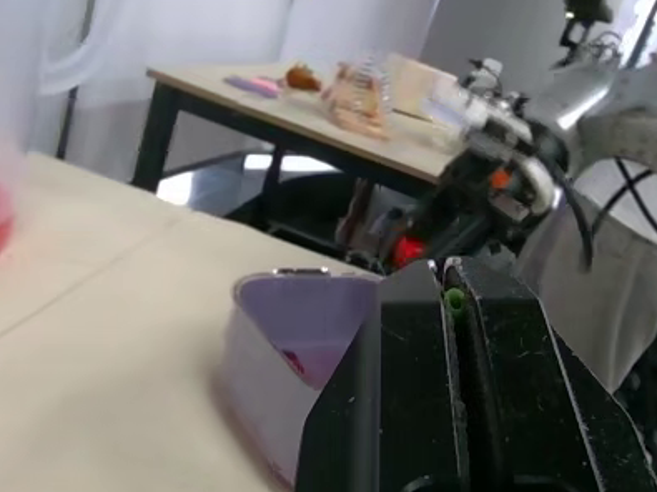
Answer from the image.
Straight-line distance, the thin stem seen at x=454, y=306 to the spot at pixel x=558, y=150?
around 36.1 centimeters

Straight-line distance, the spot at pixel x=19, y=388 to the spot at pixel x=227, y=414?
around 11.7 centimeters

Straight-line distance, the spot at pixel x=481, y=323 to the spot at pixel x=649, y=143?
around 36.9 centimeters

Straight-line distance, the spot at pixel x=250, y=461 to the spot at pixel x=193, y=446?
around 3.3 centimeters

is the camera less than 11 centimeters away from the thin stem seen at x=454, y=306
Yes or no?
yes

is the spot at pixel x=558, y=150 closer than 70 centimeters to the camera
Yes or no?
yes

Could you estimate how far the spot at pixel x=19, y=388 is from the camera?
around 38.2 centimeters

